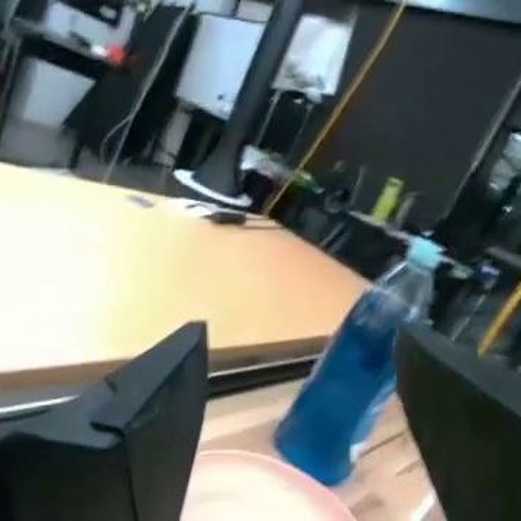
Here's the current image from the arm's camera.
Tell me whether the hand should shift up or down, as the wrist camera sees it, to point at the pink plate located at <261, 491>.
down
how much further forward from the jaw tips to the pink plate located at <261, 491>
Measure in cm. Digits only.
24
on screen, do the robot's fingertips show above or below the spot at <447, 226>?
below
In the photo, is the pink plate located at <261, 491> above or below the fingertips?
below
